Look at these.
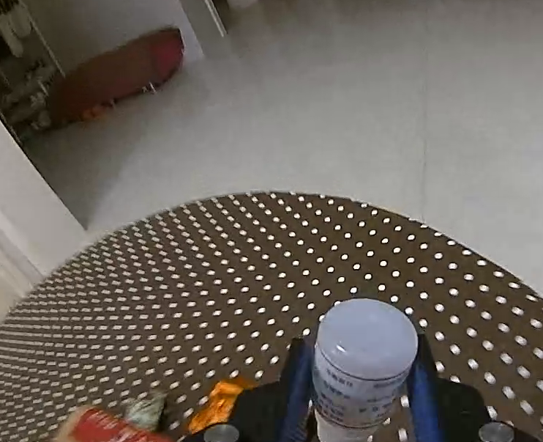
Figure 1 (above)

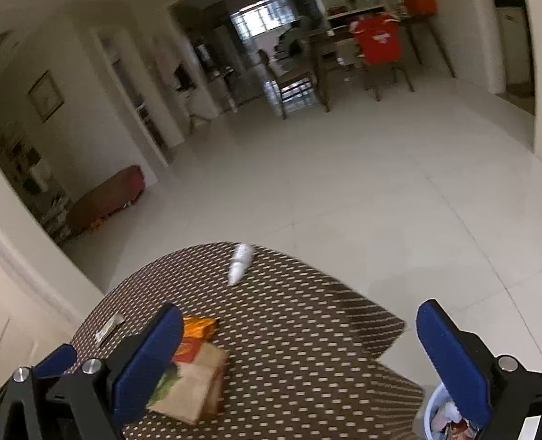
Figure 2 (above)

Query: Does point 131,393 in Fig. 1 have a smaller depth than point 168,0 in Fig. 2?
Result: Yes
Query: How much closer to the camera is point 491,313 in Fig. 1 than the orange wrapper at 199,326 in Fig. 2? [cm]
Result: 13.4 cm
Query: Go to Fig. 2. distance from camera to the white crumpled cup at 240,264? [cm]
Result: About 40.0 cm
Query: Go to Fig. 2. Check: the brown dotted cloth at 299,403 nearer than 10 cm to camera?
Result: No
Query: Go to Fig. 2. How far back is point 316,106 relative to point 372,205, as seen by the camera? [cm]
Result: About 151.7 cm
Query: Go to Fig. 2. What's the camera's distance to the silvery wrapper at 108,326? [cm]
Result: About 42.1 cm
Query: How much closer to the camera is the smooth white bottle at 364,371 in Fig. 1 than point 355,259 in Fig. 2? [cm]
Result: 117.0 cm
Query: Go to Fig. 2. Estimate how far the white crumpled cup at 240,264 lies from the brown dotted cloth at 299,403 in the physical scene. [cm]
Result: About 20.9 cm
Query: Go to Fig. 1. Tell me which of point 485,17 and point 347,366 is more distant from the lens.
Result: Point 485,17
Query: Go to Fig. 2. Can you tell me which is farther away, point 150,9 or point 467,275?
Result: Point 150,9
